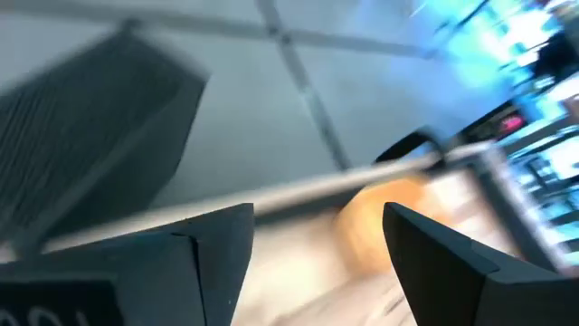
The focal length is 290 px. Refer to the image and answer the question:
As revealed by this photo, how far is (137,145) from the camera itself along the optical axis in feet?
2.02

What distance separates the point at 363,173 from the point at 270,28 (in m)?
1.88

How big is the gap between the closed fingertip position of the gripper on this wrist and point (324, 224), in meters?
0.29

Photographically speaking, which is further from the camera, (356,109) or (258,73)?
(356,109)

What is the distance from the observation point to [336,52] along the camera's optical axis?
229.6 cm

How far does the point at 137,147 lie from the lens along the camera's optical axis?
0.62 meters

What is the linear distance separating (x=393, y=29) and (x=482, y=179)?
2895mm

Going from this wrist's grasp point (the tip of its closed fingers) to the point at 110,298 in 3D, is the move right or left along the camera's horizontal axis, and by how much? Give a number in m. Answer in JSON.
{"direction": "left", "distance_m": 0.032}

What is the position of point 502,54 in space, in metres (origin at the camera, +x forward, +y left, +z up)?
(3.792, -2.748, 1.455)

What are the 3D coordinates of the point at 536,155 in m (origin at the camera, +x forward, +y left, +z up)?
(2.419, -2.032, 0.090)

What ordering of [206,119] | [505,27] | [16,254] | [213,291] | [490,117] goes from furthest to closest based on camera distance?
[505,27] → [490,117] → [206,119] → [16,254] → [213,291]

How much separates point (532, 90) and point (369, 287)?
4.22 m

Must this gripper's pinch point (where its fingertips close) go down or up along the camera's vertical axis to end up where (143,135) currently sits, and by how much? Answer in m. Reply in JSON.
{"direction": "up", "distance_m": 0.085}

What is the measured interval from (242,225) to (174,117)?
2.298 feet

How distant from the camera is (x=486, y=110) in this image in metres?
3.06

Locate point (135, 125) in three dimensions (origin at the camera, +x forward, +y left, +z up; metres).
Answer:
(0.625, 0.337, 0.087)

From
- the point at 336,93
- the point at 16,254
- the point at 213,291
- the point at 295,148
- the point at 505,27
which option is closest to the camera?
the point at 213,291

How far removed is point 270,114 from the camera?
1.64 metres

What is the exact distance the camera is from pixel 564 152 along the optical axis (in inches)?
94.47

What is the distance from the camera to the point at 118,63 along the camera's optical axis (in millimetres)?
682

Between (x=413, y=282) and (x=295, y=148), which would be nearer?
(x=413, y=282)

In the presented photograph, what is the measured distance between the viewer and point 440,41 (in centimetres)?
347.2

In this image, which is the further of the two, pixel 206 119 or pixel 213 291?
pixel 206 119

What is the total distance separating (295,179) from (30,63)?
1228 mm

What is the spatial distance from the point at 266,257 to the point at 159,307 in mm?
300

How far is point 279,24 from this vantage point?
83.85 inches

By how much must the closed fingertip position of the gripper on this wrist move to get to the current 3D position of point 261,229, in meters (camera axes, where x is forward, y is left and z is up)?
(0.238, 0.046, -0.056)
